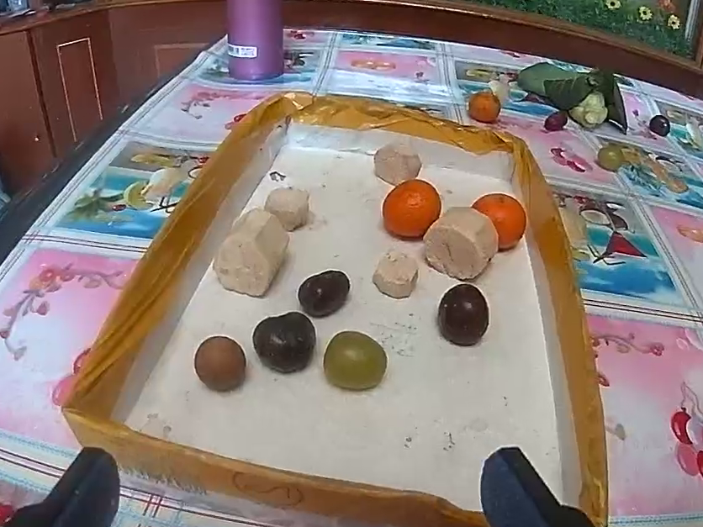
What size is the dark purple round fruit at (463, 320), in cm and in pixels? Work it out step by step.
Actual size ≈ 2.9 cm
Endpoints: (463, 283), (463, 345)
Size in pixels = 345 - 283 = 62 px
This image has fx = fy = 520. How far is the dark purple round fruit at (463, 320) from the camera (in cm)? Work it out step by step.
Depth = focal length * actual size / size in pixels = 520 * 2.9 / 62 = 24.3 cm
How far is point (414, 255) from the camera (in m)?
0.288
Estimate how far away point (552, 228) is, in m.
0.254
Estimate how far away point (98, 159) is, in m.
0.370
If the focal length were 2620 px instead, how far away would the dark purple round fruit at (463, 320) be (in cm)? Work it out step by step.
Depth = focal length * actual size / size in pixels = 2620 * 2.9 / 62 = 122.5 cm
